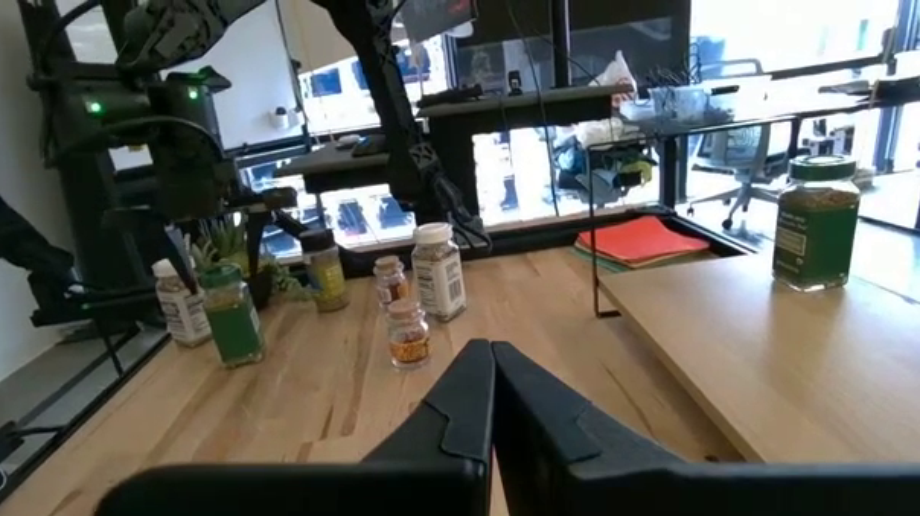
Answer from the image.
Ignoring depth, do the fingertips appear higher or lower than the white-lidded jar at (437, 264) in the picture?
lower
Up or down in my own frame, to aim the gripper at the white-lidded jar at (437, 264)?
down
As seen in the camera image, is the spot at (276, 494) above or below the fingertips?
below
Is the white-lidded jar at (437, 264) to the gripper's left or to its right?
left
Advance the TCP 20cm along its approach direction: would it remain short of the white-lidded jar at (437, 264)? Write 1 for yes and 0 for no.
1
